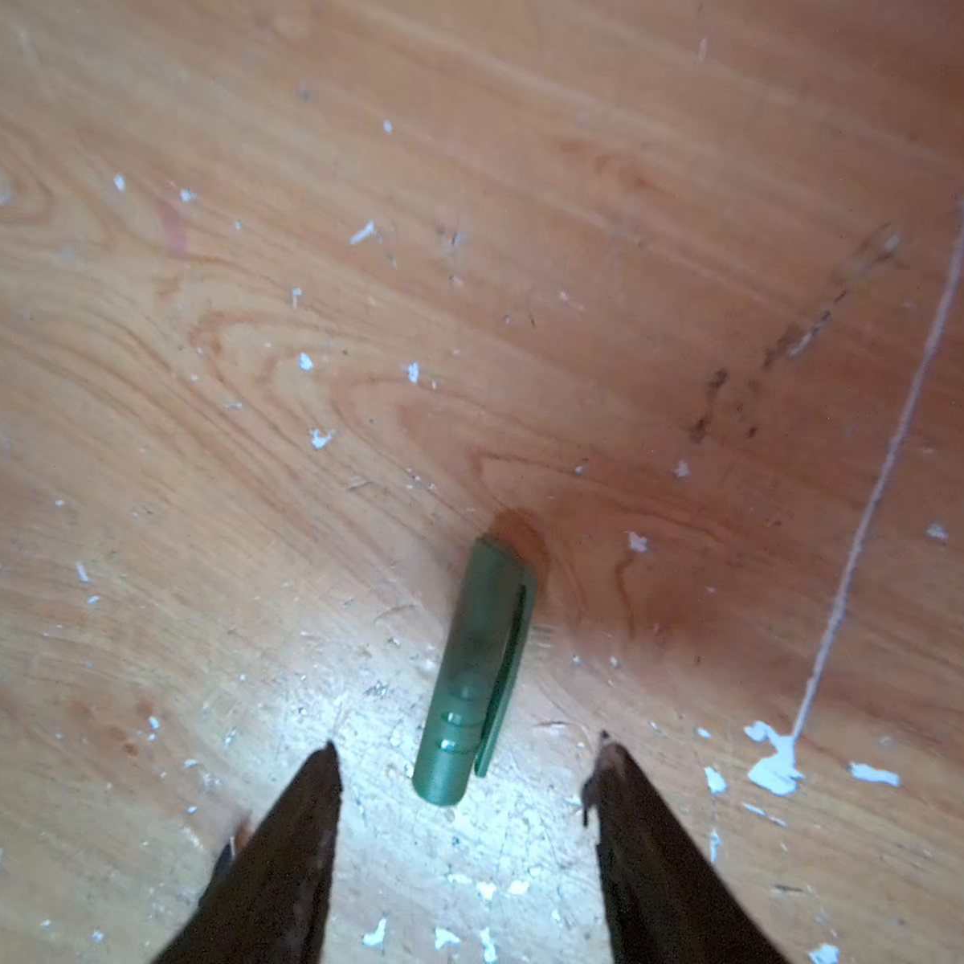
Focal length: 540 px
| depth of the green pen at (494, 610) | 12.1 centimeters |
| gripper opening for the green pen at (494, 610) | 1.8 centimeters |
